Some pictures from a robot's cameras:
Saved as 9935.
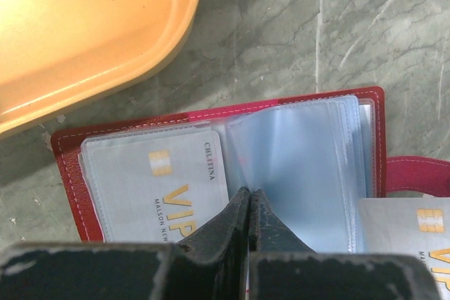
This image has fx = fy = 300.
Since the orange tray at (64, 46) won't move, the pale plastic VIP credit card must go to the left in the image to meet it.
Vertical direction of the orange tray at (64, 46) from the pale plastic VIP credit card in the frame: up
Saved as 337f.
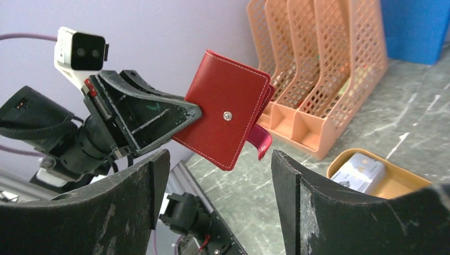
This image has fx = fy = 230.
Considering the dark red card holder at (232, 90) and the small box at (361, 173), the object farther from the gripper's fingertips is the small box.
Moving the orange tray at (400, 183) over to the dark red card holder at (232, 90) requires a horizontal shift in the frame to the left.
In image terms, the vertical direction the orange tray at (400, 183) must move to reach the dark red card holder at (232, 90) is up.
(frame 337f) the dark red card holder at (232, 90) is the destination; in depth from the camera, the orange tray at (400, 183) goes closer
